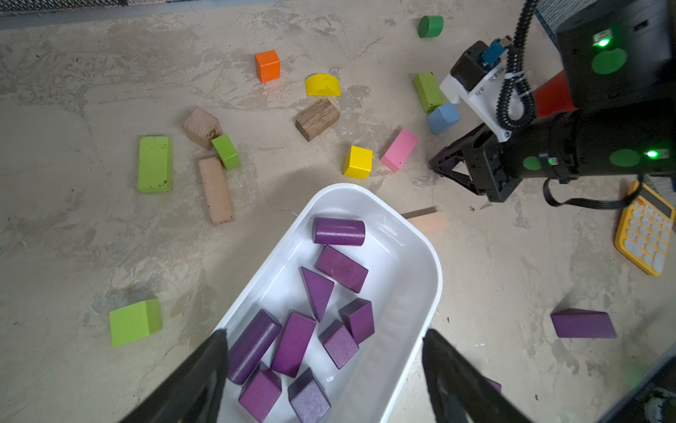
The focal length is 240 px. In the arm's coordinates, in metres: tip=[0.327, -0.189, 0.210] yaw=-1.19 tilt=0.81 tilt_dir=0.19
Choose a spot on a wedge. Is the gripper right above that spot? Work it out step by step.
Wedge: at (317, 291)
Spot straight below the gripper: (295, 306)
Offset right in the picture ≈ 0.021 m
Offset up in the picture ≈ 0.015 m
Picture right, in the arm's axes = (cos(yaw), sin(yaw)) = (cos(-1.19), sin(-1.19)) = (0.372, -0.928)
Picture up, in the arm's axes = (-sin(yaw), cos(yaw)) = (0.928, 0.372)
Move = offset right * picture right + offset up * picture up = 0.021 * (0.372, -0.928) + 0.015 * (0.928, 0.372) = (0.022, -0.014) m
New position = tip + move = (0.327, -0.189) + (0.022, -0.014) = (0.349, -0.203) m
Distance to move = sqrt(0.022^2 + (-0.014)^2) = 0.026 m
Lined up (within 0.02 m)? 0.026 >= 0.02, so no
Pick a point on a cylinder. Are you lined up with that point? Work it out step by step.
Cylinder: at (338, 230)
Spot straight below the gripper: (295, 306)
Offset right in the picture ≈ 0.045 m
Offset up in the picture ≈ 0.077 m
Picture right, in the arm's axes = (cos(yaw), sin(yaw)) = (cos(-1.19), sin(-1.19)) = (0.372, -0.928)
Picture up, in the arm's axes = (-sin(yaw), cos(yaw)) = (0.928, 0.372)
Move = offset right * picture right + offset up * picture up = 0.045 * (0.372, -0.928) + 0.077 * (0.928, 0.372) = (0.088, -0.013) m
New position = tip + move = (0.327, -0.189) + (0.088, -0.013) = (0.415, -0.202) m
Distance to move = sqrt(0.088^2 + (-0.013)^2) = 0.089 m
Lined up (within 0.02 m)? 0.089 >= 0.02, so no
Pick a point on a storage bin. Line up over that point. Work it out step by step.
Storage bin: at (420, 256)
Spot straight below the gripper: (295, 306)
Offset right in the picture ≈ 0.135 m
Offset up in the picture ≈ 0.048 m
Picture right, in the arm's axes = (cos(yaw), sin(yaw)) = (cos(-1.19), sin(-1.19)) = (0.372, -0.928)
Picture up, in the arm's axes = (-sin(yaw), cos(yaw)) = (0.928, 0.372)
Move = offset right * picture right + offset up * picture up = 0.135 * (0.372, -0.928) + 0.048 * (0.928, 0.372) = (0.095, -0.107) m
New position = tip + move = (0.327, -0.189) + (0.095, -0.107) = (0.422, -0.296) m
Distance to move = sqrt(0.095^2 + (-0.107)^2) = 0.143 m
Lined up before moving (within 0.02 m)? 0.143 >= 0.02, so no
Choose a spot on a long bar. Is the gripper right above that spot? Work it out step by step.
Long bar: at (252, 345)
Spot straight below the gripper: (295, 306)
Offset right in the picture ≈ -0.040 m
Offset up in the picture ≈ -0.030 m
Picture right, in the arm's axes = (cos(yaw), sin(yaw)) = (cos(-1.19), sin(-1.19)) = (0.372, -0.928)
Picture up, in the arm's axes = (-sin(yaw), cos(yaw)) = (0.928, 0.372)
Move = offset right * picture right + offset up * picture up = -0.040 * (0.372, -0.928) + (-0.030) * (0.928, 0.372) = (-0.043, 0.026) m
New position = tip + move = (0.327, -0.189) + (-0.043, 0.026) = (0.284, -0.163) m
Distance to move = sqrt((-0.043)^2 + 0.026^2) = 0.050 m
Lined up (within 0.02 m)? 0.050 >= 0.02, so no
